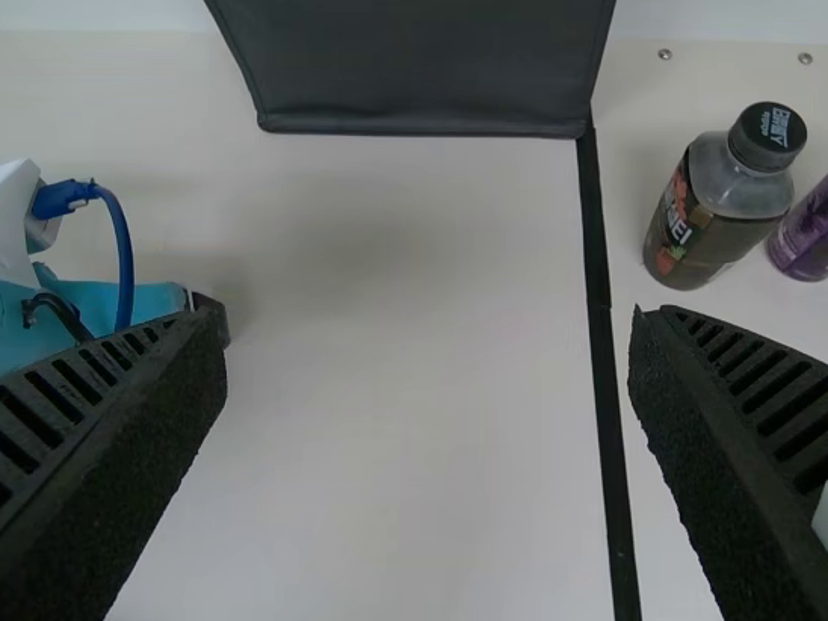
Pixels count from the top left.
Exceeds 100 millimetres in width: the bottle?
No
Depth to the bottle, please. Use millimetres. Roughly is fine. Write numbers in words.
Three hundred seventy-one millimetres
